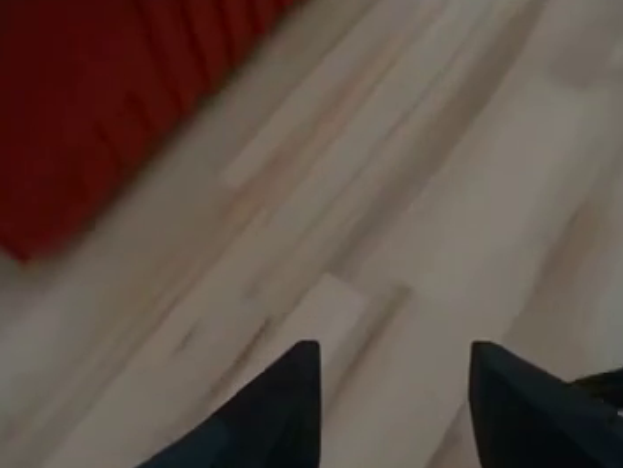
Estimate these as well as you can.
What's the depth of pixel (89,154) in this frame (centimeters)? Answer: Approximately 41.9 cm.
What's the depth of pixel (510,375) in this frame (centimeters)? Answer: Approximately 8.6 cm.
What's the depth of pixel (262,75) in this frame (centimeters)? Answer: Approximately 51.8 cm.
What's the depth of pixel (78,405) in this frame (centimeters)? Answer: Approximately 39.2 cm.
What's the depth of pixel (597,451) in this frame (centimeters)? Answer: Approximately 6.1 cm.
